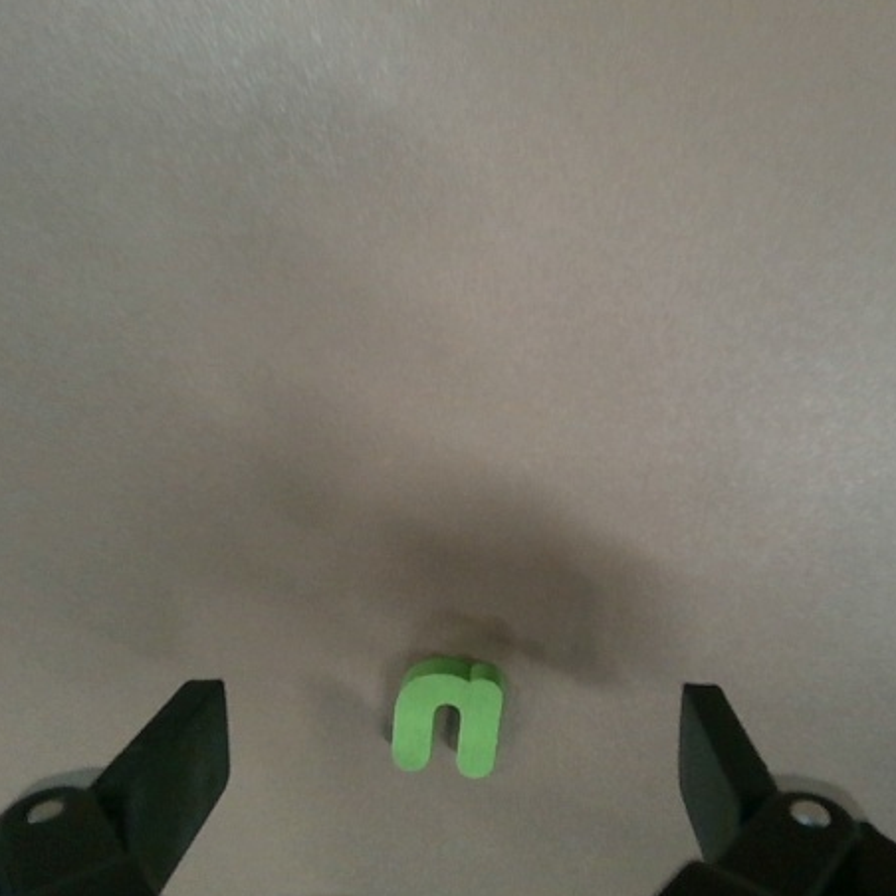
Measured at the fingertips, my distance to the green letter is 0.4 inches.
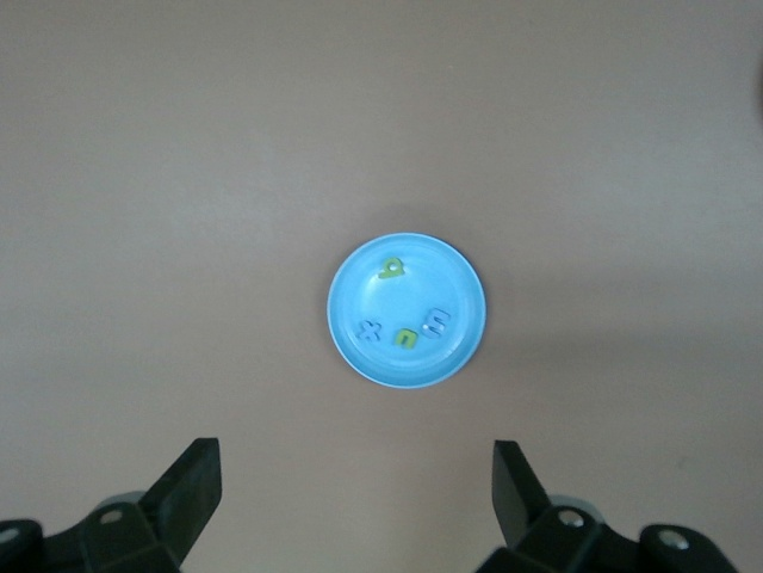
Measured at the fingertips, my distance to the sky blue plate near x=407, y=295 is 17.6 inches.
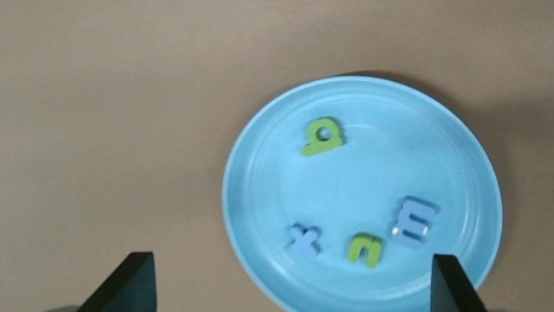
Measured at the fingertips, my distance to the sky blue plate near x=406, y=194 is 7.7 inches.
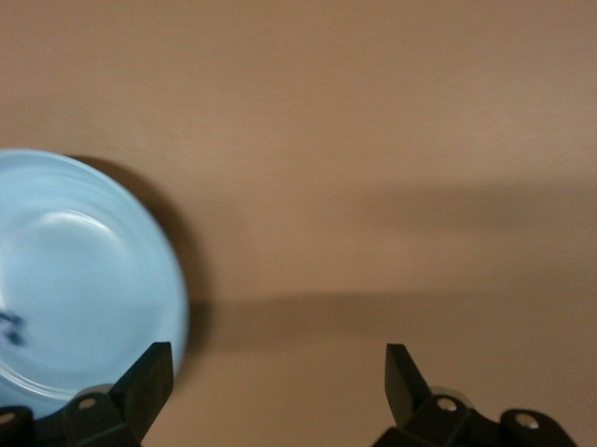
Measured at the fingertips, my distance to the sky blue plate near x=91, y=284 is 6.5 inches.
